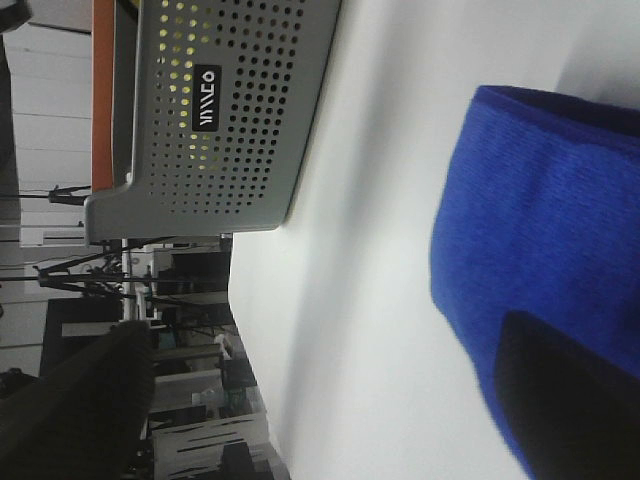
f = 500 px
### Which is closer: pixel (430,49), pixel (595,63)?
pixel (595,63)

### From the camera, how far is pixel (370,384)? Report lengths in inches. Number only.
12.4

### How far away does pixel (368,310) sit from the point where this was shot? Report lengths in inches. Number only.
12.5

### Verify: pixel (441,419) has smaller depth from the camera than pixel (237,287). Reply YES or NO.
YES

### distance from camera to pixel (523,423)? Report lengths in inches. Number only.
4.2

### Please compute the straight-line distance between pixel (595,63) and pixel (430,49). Report lengths in inches. Number only.
3.8

